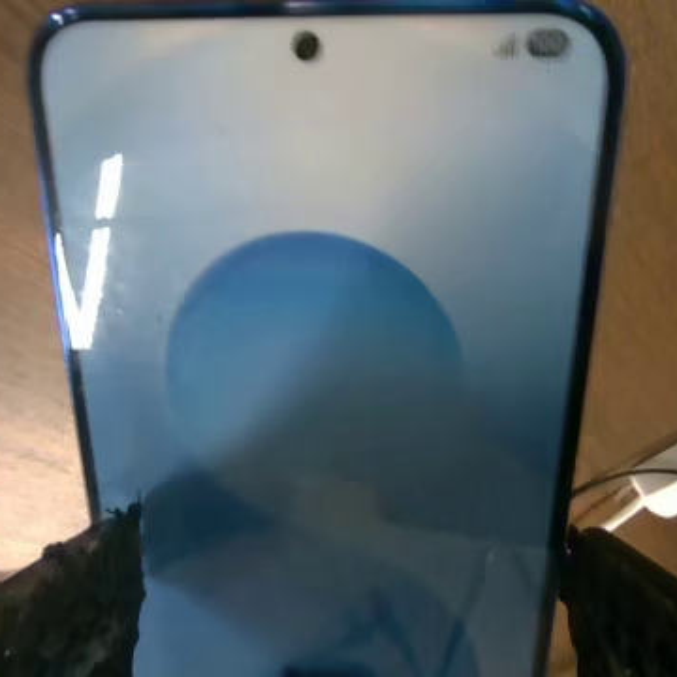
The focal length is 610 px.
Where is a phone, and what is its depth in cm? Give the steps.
Position in the image: (324, 168)
Edge pixels: (64, 339), (589, 339)
Span in pixels = 589 − 64 = 525 px
Real span ≈ 7.1 cm
Distance = focal length × real span / span in pixels = 610 × 7.1 / 525 = 8.2 cm
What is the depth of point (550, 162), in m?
0.072
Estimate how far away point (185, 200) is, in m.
0.077
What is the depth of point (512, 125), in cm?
7.2
